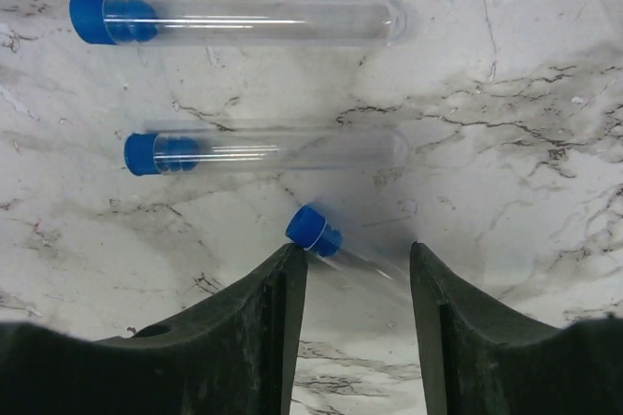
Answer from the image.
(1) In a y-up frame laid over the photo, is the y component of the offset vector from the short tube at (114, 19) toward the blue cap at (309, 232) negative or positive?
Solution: Negative.
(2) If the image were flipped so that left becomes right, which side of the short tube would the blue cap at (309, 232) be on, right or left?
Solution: Left.
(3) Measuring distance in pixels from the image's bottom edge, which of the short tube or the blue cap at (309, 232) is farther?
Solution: The short tube.
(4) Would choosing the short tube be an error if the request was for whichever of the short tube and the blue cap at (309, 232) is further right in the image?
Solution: Yes.
